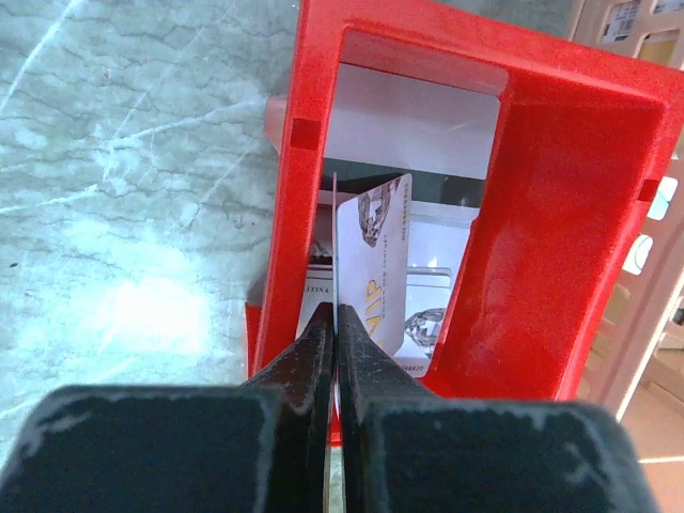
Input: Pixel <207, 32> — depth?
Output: about 157mm
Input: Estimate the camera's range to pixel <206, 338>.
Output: about 200mm
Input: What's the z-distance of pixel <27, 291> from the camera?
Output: about 174mm
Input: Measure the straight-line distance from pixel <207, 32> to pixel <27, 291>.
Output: about 130mm
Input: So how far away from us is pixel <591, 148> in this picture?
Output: about 144mm
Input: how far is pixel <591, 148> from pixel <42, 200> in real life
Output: about 207mm
